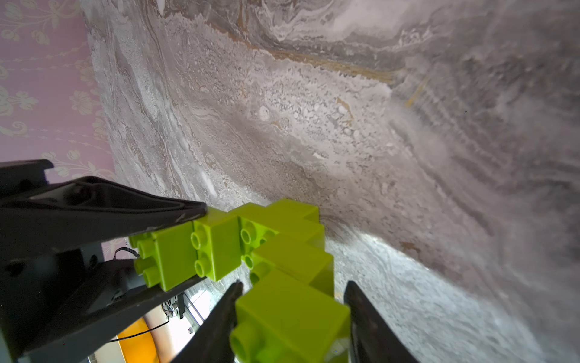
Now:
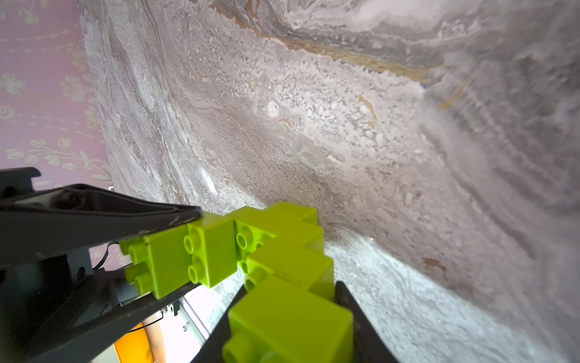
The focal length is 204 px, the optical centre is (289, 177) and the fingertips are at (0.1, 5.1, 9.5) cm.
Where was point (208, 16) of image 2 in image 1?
[204, 31]
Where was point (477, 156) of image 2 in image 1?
[438, 146]
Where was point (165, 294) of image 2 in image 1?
[171, 286]
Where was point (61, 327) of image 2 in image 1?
[76, 312]
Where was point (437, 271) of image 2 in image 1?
[413, 253]
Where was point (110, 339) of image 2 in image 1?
[121, 327]
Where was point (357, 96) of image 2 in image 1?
[336, 98]
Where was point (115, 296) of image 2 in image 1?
[125, 283]
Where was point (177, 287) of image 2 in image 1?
[183, 280]
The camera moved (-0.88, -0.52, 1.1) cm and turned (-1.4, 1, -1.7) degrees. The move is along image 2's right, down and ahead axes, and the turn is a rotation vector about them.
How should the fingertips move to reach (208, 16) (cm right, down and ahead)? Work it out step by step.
Same point in image 1: (204, 31)
Lens distortion: small
Without the rotation = (204, 31) rotated by (1.4, -1, 1.7) degrees = (203, 20)
Parallax in x = 203 − 208 = -5 px, too small to triangulate
Depth by eye ≈ 15.9 cm
Right of the camera ≈ -6.4 cm
Down from the camera ≈ -11.7 cm
Offset = (right, down, depth) − fingertips = (-6.4, -11.7, 15.9) − (0.1, 5.1, 9.5) = (-6.5, -16.8, 6.4) cm
Would the fingertips close on that exact spot? no
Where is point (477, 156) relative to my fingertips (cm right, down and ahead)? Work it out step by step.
Same point in image 1: (438, 146)
Lens distortion: small
Without the rotation = (438, 146) rotated by (1.4, -1, 1.7) degrees = (434, 146)
Parallax in x = 434 − 477 = -43 px
Pixels from centre = 434 − 289 = 145 px
Depth = (focal length × move right − pixels from centre × move ahead) ÷ parallax = (204 × (-0.88) − 145 × 1.1) ÷ (-43) = (-179.52 − 159.5) ÷ (-43) = -339.02 ÷ (-43) = 7.9 cm
Right of the camera = (x − centre x) × depth ÷ focal length = (477 − 289) × 7.9 ÷ 204 = 7.3 cm
Down from the camera = (y − centre y) × depth ÷ focal length = (156 − 177) × 7.9 ÷ 204 = -0.8 cm
Offset = (right, down, depth) − fingertips = (7.3, -0.8, 7.9) − (0.1, 5.1, 9.5) = (7.2, -5.9, -1.6) cm
Would the fingertips close on that exact spot? no
